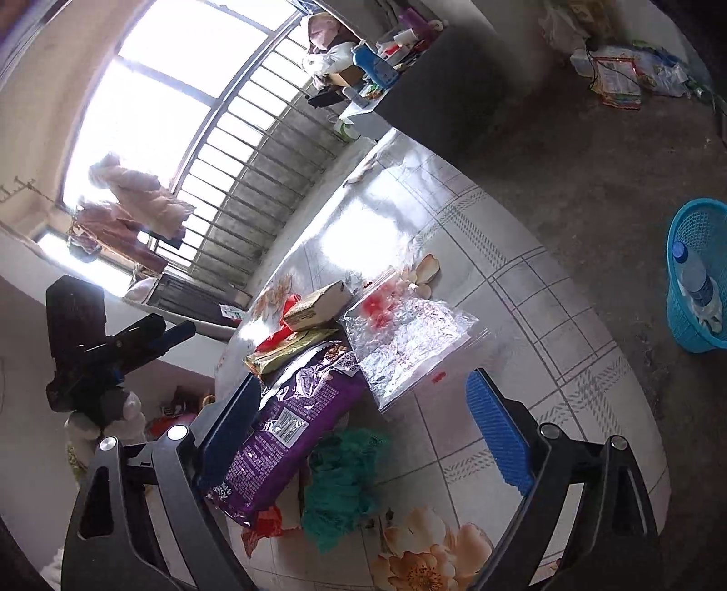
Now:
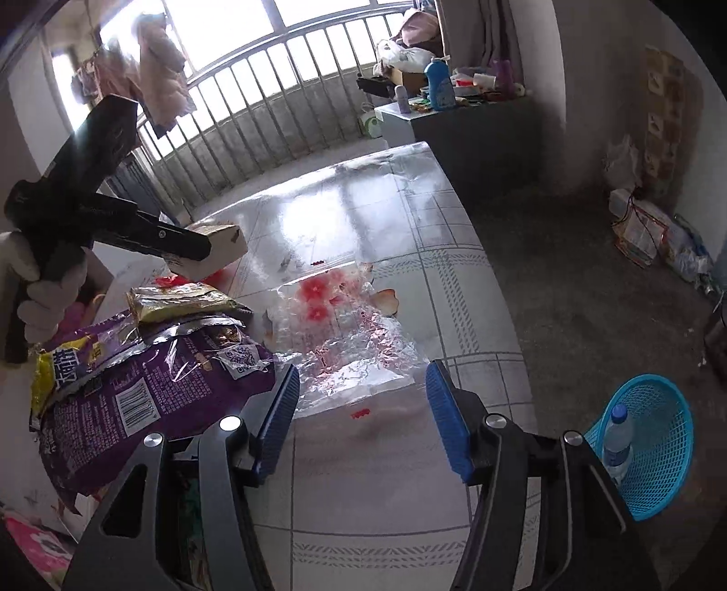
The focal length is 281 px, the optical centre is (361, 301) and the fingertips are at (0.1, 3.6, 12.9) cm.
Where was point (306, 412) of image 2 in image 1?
[398, 391]
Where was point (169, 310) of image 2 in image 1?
[281, 357]
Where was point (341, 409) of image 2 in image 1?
[423, 379]
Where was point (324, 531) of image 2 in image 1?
[461, 446]
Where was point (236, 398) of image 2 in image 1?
[358, 388]
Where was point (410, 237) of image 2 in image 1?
[423, 209]
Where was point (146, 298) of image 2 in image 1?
[259, 358]
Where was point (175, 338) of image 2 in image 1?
[296, 372]
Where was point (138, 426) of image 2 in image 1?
[295, 437]
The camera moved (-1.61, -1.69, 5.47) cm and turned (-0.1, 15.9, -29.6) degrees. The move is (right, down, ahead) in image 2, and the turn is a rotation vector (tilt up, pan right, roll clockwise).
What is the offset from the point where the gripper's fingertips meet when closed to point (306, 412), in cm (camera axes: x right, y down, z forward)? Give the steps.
Match in image 1: (398, 391)
Lens distortion: too large to triangulate
Estimated depth ≈ 17.1 cm
Right of the camera ≈ -3.6 cm
Down from the camera ≈ 7.3 cm
Offset = (right, down, depth) - fingertips = (-3.6, 7.3, 17.1) - (0.1, 3.6, 12.9) = (-3.7, 3.7, 4.2) cm
Is that point where the fingertips would close? no
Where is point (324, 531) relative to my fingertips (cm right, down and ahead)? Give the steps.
Match in image 1: (461, 446)
Lens distortion: too large to triangulate
Estimated depth ≈ 11.6 cm
Right of the camera ≈ -2.1 cm
Down from the camera ≈ 12.8 cm
Offset = (right, down, depth) - fingertips = (-2.1, 12.8, 11.6) - (0.1, 3.6, 12.9) = (-2.2, 9.2, -1.3) cm
Is that point where the fingertips would close? no
